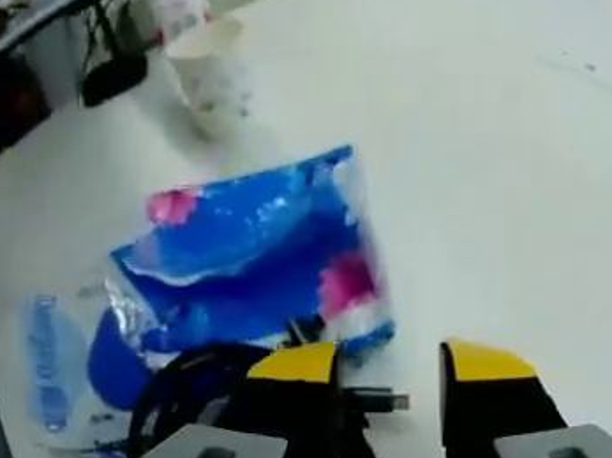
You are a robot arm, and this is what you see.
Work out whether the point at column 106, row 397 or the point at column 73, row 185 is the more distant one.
point at column 73, row 185
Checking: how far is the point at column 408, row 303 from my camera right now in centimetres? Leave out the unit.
17.8
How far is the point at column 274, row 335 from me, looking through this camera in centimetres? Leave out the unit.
17.1
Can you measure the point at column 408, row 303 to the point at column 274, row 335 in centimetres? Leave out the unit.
6.7
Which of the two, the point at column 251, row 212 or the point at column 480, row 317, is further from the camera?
point at column 251, row 212
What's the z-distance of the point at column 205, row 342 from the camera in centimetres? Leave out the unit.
16.9
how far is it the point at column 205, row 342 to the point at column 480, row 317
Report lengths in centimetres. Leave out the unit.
13.2
